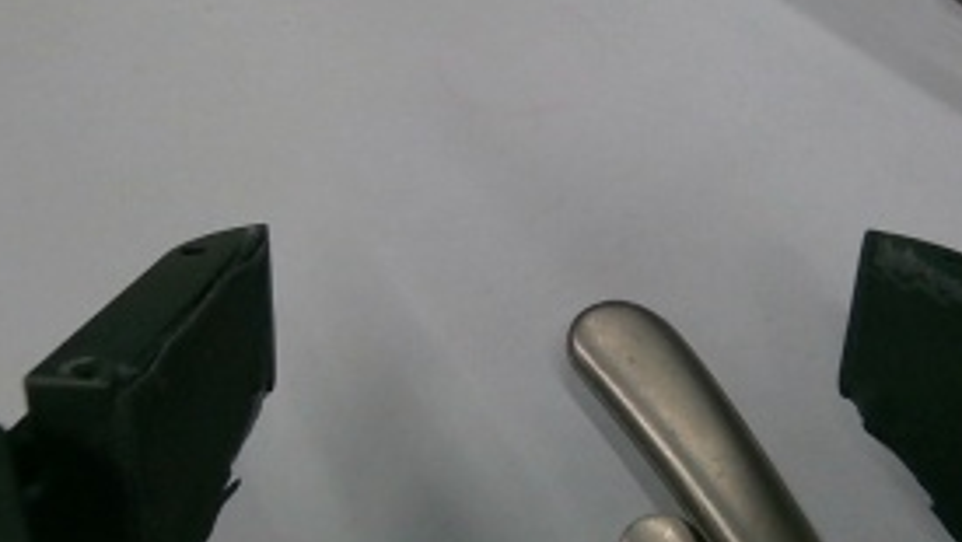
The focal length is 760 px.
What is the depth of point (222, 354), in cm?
7.6
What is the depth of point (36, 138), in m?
0.171
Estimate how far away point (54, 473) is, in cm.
6.0
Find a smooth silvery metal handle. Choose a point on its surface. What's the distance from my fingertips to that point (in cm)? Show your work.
Where the fingertips would meet: pixel (542, 254), depth: about 11.2 cm
Smooth silvery metal handle: pixel (638, 365), depth: about 12.5 cm
Forward = object depth - fingertip depth = 12.5 - 11.2 = 1.3 cm
Right of the fingertips: about 1.7 cm
Down from the fingertips: about 1.9 cm
Total distance = sqrt(forward^2 + right^2 + down^2) = sqrt(1.3^2 + 1.7^2 + 1.9^2) = 2.9 cm
